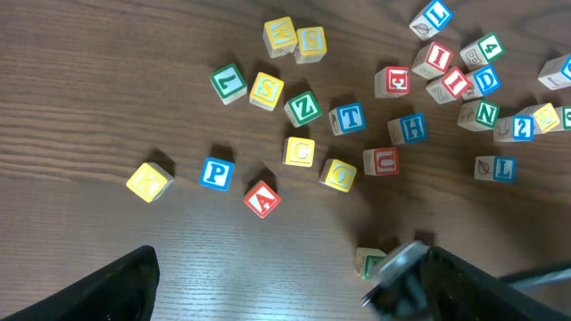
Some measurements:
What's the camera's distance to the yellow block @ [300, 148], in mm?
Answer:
319 millimetres or so.
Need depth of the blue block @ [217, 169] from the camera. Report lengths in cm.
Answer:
It's 30.7 centimetres away.
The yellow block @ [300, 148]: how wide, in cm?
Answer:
About 3.3 centimetres.
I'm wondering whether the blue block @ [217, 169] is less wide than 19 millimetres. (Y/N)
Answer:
N
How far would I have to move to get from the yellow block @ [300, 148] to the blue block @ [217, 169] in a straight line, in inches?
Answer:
About 3.6 inches.
